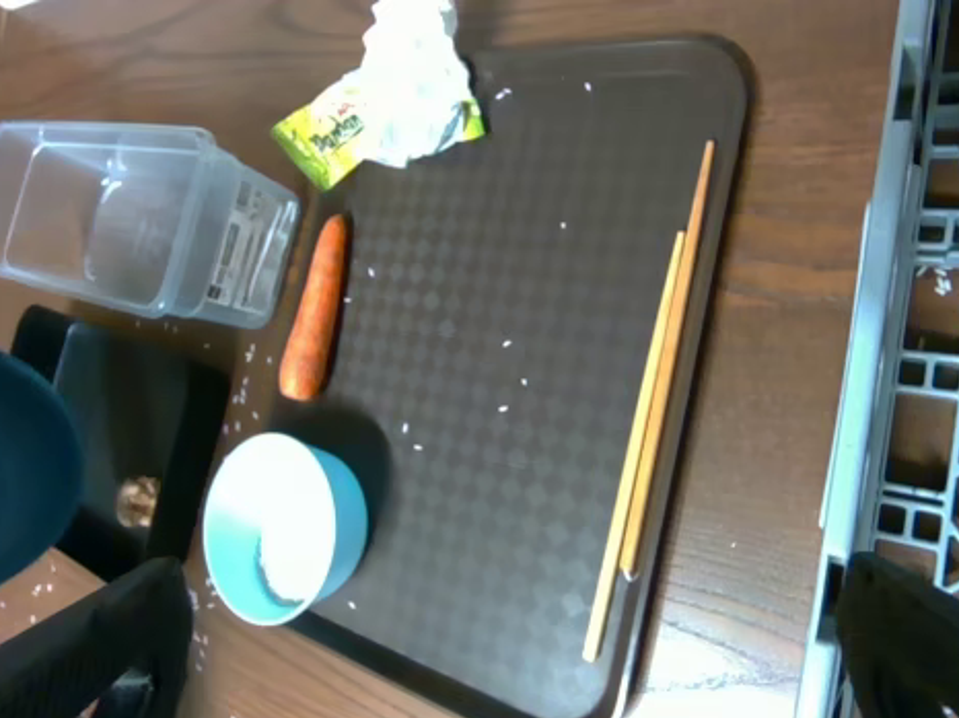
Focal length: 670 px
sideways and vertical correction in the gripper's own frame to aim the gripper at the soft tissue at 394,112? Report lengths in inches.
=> Move 3.3 in to the left and 1.7 in up.
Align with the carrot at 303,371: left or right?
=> Left, I think.
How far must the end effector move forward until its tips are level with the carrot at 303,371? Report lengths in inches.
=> Approximately 13.6 in.
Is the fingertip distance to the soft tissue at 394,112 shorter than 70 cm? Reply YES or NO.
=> YES
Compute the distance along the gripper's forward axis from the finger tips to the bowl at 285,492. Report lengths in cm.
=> 31.0 cm ahead.
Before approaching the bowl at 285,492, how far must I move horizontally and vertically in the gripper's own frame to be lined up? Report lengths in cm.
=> The sideways and vertical offset from the gripper's axis to the bowl at 285,492 is 16.3 cm to the left and 19.9 cm down.
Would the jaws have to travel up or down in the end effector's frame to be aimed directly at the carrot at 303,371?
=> In the tool frame, the vertical direction toward the carrot at 303,371 is down.
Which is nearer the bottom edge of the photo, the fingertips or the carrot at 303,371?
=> The fingertips are nearer the bottom of the photo than the carrot at 303,371.
